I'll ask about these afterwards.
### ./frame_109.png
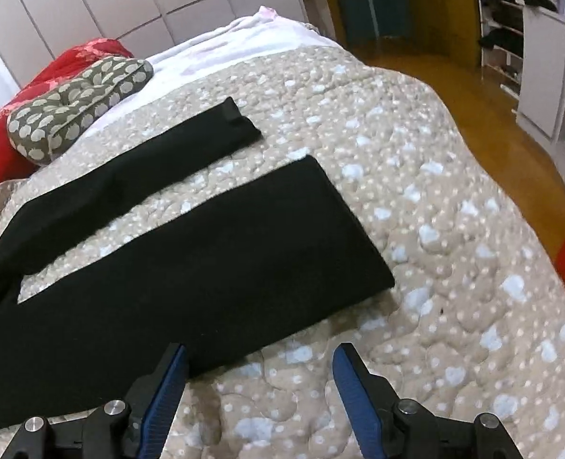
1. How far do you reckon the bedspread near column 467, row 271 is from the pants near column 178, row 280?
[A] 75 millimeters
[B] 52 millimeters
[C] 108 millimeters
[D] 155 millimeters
D
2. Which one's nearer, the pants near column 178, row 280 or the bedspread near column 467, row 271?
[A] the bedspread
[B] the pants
A
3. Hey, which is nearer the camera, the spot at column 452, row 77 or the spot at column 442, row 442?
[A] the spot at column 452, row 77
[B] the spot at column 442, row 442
B
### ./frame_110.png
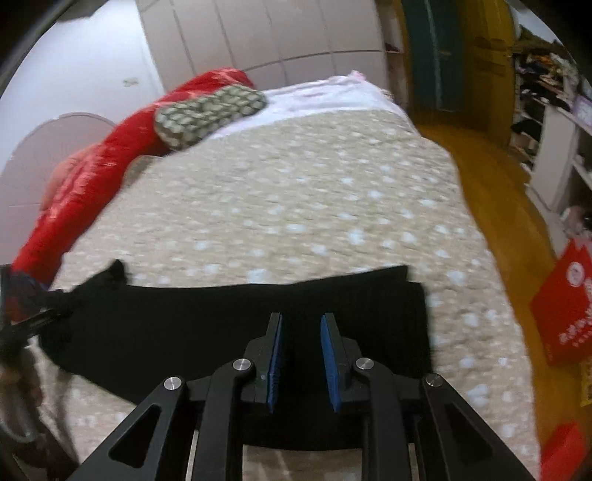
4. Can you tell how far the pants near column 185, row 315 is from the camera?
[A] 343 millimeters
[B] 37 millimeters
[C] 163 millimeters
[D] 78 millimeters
C
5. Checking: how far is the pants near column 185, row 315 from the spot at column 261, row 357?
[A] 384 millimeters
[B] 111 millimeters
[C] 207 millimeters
B
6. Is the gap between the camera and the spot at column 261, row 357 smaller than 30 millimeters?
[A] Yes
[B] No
B
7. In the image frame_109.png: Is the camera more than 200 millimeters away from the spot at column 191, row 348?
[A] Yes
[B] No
B
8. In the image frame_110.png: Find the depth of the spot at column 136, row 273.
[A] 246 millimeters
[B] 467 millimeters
A
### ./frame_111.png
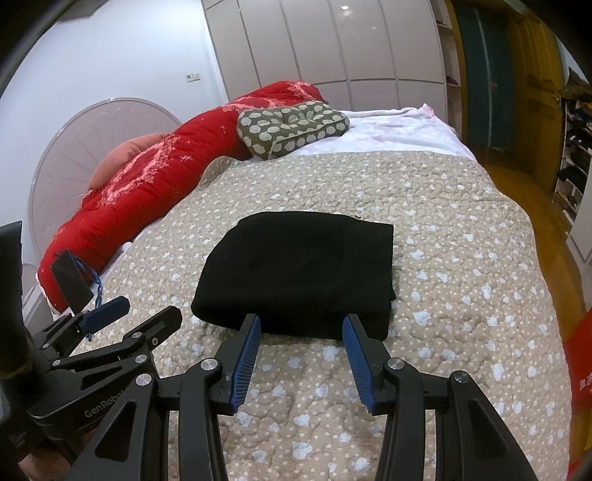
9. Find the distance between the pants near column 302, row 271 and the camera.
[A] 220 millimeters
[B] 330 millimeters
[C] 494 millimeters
A
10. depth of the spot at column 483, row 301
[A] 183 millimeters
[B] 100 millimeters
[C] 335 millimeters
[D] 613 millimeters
A
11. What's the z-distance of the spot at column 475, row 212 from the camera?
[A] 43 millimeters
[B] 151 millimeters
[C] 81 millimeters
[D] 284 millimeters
D
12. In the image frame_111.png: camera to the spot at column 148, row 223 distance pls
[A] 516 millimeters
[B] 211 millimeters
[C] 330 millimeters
A
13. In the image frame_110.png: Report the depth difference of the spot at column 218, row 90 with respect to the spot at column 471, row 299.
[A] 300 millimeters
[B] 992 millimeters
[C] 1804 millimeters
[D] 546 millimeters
D
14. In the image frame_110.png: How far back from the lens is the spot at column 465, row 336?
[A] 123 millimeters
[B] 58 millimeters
A
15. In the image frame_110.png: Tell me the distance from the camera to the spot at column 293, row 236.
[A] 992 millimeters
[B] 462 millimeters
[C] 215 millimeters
C
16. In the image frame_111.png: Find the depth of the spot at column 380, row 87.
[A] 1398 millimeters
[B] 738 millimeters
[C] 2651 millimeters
A
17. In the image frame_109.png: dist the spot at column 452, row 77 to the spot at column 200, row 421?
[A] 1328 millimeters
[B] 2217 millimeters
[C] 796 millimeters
B
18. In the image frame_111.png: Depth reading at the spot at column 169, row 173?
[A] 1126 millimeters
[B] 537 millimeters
B
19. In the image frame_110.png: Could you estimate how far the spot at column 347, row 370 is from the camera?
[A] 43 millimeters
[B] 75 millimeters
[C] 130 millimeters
B
